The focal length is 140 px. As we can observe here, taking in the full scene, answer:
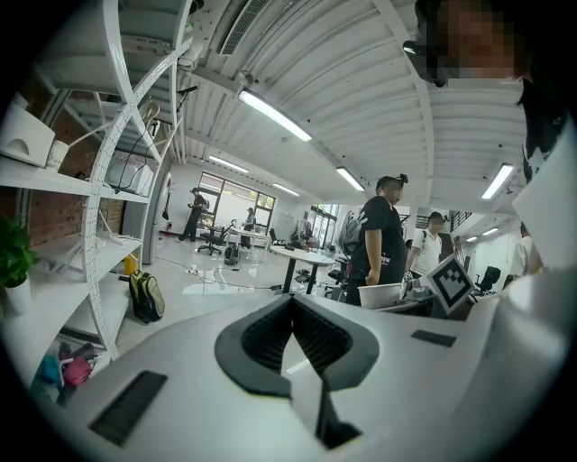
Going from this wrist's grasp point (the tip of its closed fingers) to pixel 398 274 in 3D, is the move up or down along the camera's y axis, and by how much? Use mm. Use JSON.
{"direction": "down", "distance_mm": 232}

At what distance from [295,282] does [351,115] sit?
3.039 meters

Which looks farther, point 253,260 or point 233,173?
point 233,173

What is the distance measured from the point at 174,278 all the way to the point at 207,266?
2.574 feet

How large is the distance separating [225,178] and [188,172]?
1.252 m

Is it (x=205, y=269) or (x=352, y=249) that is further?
(x=205, y=269)

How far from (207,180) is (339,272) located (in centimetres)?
481.9

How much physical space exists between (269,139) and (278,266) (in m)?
3.007

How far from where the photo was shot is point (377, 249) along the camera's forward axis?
730 millimetres

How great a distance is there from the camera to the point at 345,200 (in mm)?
4159

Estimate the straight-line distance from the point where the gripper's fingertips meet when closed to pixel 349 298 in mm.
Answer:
926

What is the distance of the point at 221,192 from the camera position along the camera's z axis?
14.017ft

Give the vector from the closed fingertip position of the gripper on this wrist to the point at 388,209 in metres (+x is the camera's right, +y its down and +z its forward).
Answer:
(0.640, -0.197, 0.677)

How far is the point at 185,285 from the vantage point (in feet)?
4.739

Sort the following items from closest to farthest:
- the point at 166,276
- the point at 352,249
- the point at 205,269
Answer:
the point at 352,249, the point at 166,276, the point at 205,269

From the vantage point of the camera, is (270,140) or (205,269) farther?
(270,140)

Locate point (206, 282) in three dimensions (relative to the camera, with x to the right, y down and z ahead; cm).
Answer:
(-118.6, 73.5, 171.0)

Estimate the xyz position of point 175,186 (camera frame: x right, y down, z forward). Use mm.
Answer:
(-3603, -1421, 3441)

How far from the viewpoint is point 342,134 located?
194.7 centimetres

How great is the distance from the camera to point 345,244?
1056mm

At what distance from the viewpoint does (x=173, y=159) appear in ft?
10.533

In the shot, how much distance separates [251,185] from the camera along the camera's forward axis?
447.1 centimetres

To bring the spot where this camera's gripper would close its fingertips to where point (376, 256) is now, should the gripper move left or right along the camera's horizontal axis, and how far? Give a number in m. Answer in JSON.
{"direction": "right", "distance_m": 0.499}

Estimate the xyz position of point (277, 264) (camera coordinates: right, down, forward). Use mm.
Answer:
(-348, 906, 3628)

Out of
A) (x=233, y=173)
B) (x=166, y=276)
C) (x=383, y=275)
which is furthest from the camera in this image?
(x=233, y=173)

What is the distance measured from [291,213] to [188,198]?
3.486m

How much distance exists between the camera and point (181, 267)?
73.30 inches
